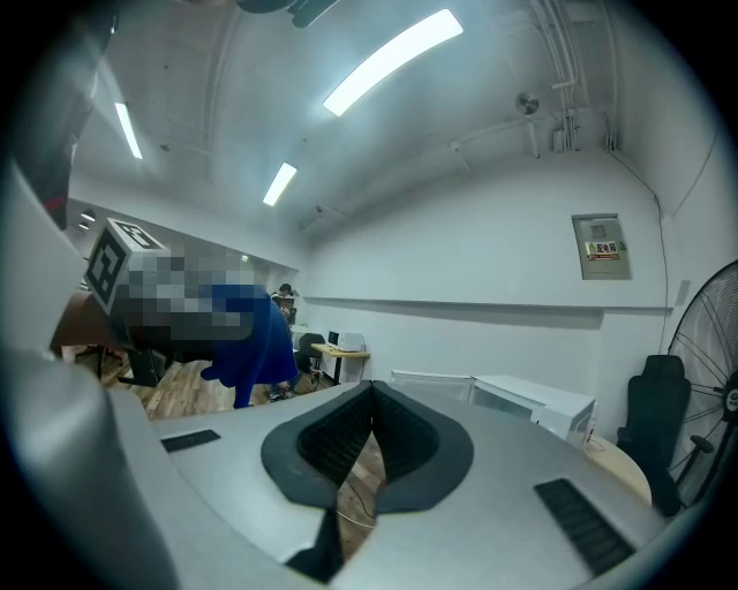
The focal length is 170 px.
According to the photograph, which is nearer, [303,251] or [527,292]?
[527,292]

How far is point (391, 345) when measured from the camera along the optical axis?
2.107 metres

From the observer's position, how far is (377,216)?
2.634 m

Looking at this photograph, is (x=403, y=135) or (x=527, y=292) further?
(x=403, y=135)

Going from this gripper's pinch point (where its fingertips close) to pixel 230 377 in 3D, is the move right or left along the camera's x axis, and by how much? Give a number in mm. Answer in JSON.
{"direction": "left", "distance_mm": 148}

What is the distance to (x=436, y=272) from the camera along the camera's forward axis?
5.700 ft

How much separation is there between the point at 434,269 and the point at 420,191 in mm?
1165

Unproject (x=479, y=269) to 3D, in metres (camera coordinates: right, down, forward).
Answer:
(0.971, -0.228, 1.422)

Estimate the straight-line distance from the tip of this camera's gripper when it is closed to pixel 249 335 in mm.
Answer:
118

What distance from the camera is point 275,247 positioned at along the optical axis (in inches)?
144.19

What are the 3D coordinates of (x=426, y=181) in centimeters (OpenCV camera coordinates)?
(73.3, -152.1, 205.4)

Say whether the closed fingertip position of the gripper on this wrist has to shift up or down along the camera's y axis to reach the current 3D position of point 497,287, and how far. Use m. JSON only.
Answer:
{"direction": "up", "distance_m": 0.110}

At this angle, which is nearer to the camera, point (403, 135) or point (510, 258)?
point (510, 258)

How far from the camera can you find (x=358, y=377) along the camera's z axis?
7.935 feet

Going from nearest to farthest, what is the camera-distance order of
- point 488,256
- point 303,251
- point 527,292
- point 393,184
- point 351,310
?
point 527,292 → point 488,256 → point 393,184 → point 351,310 → point 303,251

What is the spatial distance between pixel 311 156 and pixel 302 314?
324.9 cm

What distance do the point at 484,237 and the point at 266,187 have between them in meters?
3.620

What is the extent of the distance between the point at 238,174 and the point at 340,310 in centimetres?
322.3

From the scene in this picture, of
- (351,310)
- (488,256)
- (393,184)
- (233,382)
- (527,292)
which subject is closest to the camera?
(233,382)

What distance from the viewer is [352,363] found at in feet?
8.376

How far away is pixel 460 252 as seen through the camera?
158.4 cm

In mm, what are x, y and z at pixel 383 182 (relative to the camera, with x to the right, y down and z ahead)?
(172, -1630, 2286)

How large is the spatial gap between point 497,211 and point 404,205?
4.118 ft

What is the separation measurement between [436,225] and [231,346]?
208.4cm

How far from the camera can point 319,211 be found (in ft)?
9.180

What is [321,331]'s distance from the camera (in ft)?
10.972

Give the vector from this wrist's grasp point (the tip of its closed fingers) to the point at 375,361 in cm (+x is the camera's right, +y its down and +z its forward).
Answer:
(5.7, 84.1, 212.7)
